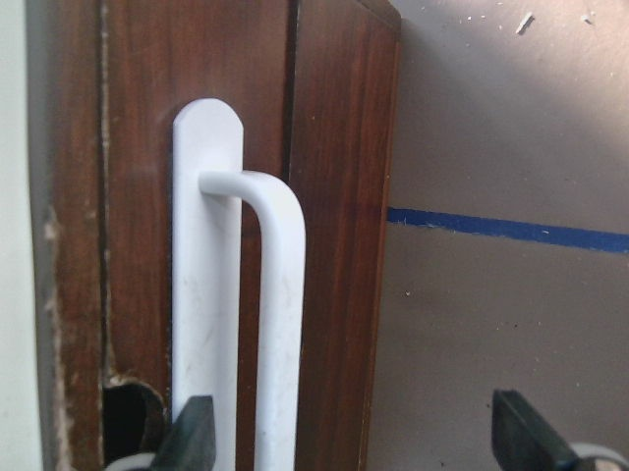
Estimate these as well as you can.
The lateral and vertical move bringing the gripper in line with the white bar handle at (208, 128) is 4.4 centimetres to the left and 9.3 centimetres up.
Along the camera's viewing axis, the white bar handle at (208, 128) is 13.7 centimetres out.
